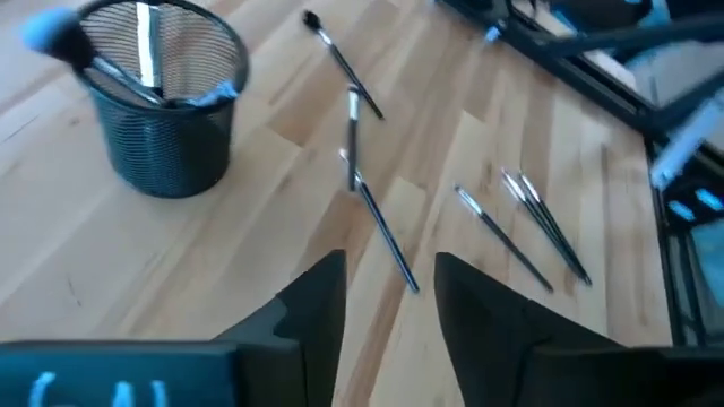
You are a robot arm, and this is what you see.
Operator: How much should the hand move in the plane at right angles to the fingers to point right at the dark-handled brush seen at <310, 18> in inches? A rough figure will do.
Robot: left: 3 inches, then up: 4 inches
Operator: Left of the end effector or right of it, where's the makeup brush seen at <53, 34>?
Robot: left
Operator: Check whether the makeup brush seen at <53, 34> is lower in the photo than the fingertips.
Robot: no
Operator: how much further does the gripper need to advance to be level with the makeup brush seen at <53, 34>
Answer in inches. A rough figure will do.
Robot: 3 inches
